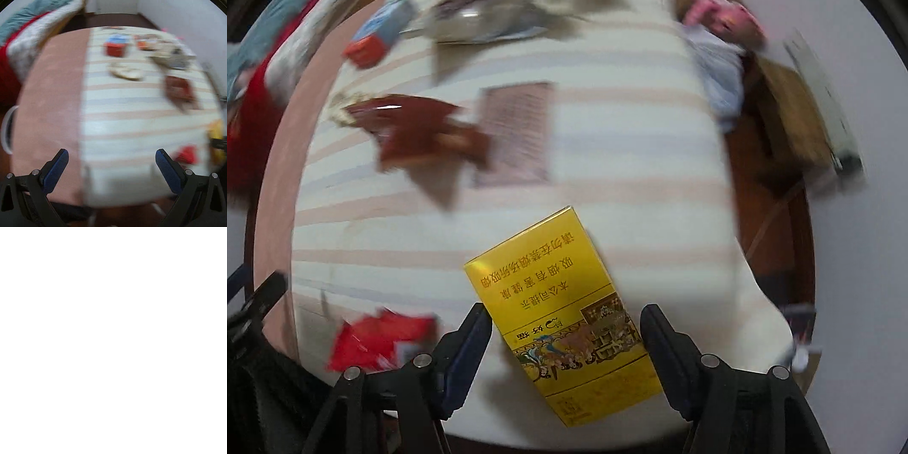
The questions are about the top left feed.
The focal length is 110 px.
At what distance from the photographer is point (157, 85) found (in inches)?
9.20

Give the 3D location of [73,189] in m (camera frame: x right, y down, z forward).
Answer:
(-0.073, 0.136, 0.149)

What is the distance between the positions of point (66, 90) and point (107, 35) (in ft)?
0.901

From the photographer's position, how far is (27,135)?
181 millimetres

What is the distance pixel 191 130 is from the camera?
0.192 metres

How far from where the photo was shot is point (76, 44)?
0.987 ft

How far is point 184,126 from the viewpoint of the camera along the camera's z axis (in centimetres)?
19.6

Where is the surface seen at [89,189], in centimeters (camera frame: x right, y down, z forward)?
(-4.2, 13.2, 15.1)

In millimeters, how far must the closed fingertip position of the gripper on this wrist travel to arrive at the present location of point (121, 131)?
65

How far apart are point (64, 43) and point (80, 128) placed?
333 millimetres

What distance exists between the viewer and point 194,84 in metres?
0.245

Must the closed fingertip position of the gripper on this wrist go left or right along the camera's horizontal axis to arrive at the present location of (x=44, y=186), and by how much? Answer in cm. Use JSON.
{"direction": "left", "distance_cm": 4.8}

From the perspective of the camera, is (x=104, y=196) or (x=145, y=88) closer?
(x=104, y=196)

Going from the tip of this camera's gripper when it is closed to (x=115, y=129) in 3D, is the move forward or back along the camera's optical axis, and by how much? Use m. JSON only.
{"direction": "forward", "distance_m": 0.064}

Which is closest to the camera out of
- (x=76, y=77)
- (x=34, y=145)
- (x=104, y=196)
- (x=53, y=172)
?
(x=53, y=172)

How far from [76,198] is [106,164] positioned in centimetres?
9.2

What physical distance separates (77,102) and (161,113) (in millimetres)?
176

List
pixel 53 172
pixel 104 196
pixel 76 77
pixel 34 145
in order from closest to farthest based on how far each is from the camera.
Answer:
pixel 53 172
pixel 104 196
pixel 34 145
pixel 76 77

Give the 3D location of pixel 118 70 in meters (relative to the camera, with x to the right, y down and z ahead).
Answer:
(0.012, -0.106, 0.246)

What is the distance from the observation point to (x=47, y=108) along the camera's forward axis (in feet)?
0.680

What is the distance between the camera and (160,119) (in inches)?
7.92

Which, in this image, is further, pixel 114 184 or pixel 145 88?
pixel 145 88

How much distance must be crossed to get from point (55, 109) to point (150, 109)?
0.655ft

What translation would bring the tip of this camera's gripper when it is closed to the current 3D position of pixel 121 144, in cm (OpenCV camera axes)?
(1.6, 1.4, 5.4)

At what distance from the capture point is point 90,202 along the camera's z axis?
0.461 ft

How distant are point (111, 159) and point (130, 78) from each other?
0.181 meters
